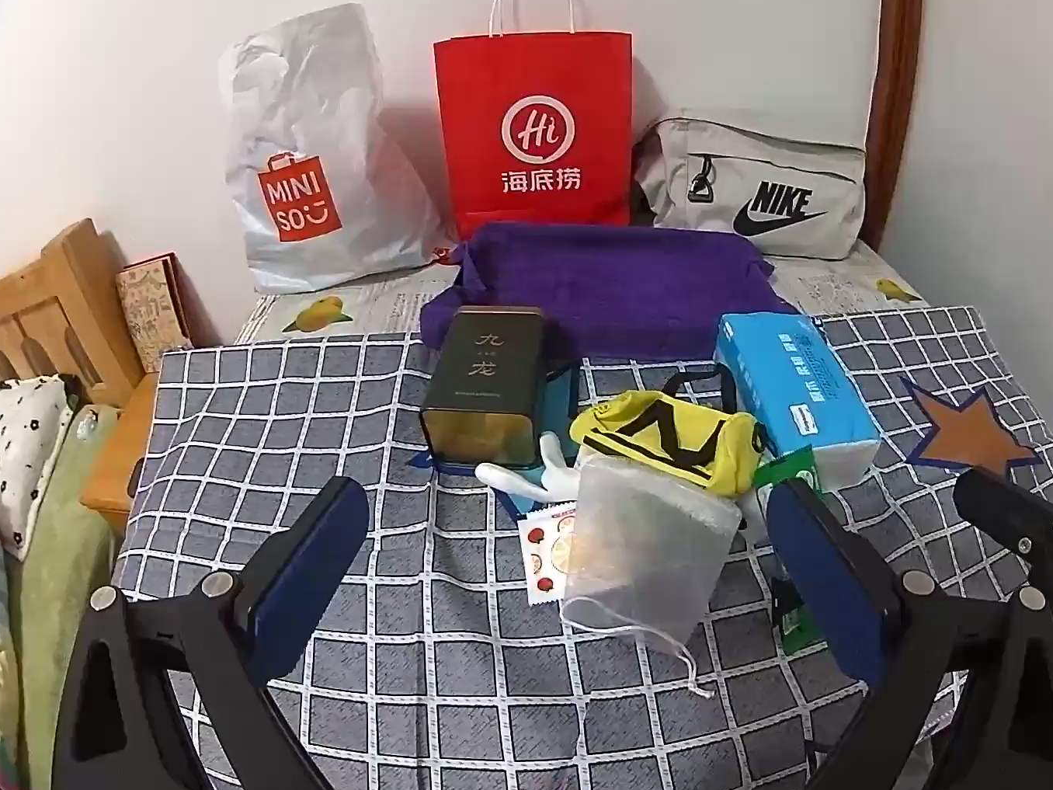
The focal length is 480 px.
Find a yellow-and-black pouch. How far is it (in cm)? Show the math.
Location: (675, 439)
Opposite edges: (621, 393), (765, 447)
Apparent size = √((765 − 621)² + (447 − 393)²) = 154 px
Actual size ≈ 9.5 cm
Depth = focal length × actual size ÷ apparent size = 480 × 9.5 ÷ 154 = 29.6 cm
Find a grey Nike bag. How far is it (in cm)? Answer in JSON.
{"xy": [764, 186], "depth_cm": 56.1}
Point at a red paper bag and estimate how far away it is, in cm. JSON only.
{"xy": [535, 132], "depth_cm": 52.5}
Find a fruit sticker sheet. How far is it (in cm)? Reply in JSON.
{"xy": [547, 551], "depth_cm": 27.8}
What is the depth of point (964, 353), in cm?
43.6
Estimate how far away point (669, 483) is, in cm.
23.7
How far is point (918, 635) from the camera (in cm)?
4.8
